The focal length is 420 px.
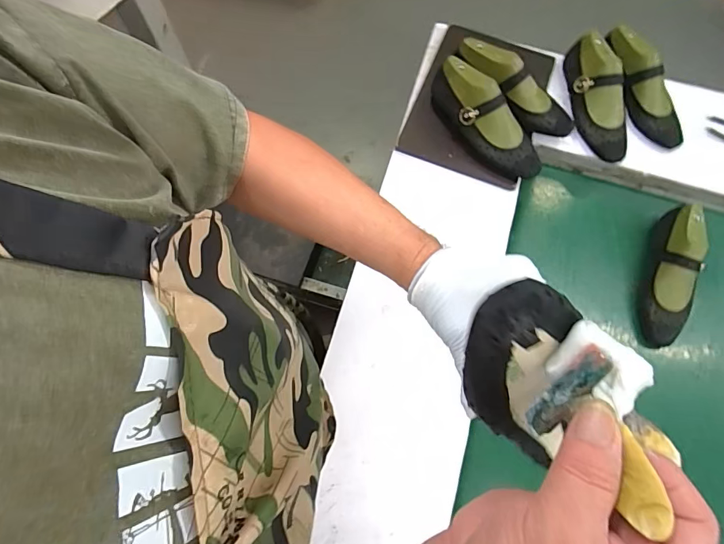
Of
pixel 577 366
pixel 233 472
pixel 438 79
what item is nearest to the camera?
pixel 577 366

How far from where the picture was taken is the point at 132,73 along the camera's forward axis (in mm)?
270

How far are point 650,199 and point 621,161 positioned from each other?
0.108 m

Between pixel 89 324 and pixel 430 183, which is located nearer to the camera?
pixel 89 324

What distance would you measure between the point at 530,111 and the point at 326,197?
0.592m

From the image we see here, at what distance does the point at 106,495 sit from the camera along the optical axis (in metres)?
0.180

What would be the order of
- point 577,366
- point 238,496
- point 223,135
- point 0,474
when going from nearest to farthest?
point 0,474 → point 577,366 → point 238,496 → point 223,135

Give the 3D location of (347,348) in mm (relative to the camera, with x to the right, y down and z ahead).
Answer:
(-24, 126, 697)

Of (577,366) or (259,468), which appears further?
(259,468)

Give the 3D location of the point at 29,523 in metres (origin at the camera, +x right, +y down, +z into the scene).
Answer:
(-0.117, 0.088, 0.148)

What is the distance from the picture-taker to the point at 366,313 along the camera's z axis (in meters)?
0.710

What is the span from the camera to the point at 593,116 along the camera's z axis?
0.820 metres

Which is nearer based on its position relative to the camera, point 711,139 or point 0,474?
point 0,474

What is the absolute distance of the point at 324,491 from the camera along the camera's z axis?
61.4 cm

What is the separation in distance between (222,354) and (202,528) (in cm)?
8.9

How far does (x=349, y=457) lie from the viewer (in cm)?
62.9

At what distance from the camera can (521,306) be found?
207 mm

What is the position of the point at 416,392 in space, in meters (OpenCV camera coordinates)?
(0.085, 0.188, 0.659)

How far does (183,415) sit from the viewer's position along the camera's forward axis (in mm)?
216

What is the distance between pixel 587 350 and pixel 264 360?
0.193m

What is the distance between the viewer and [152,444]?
0.692 feet

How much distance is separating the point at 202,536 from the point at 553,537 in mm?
169

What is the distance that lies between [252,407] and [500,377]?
0.483 feet
